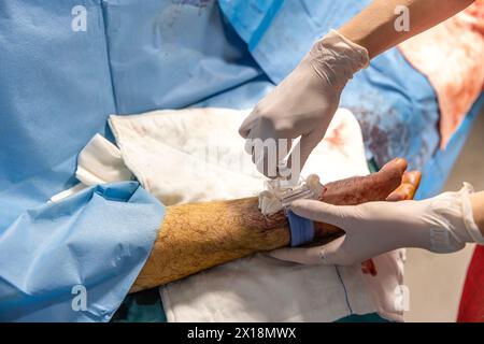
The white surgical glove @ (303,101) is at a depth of 85cm.
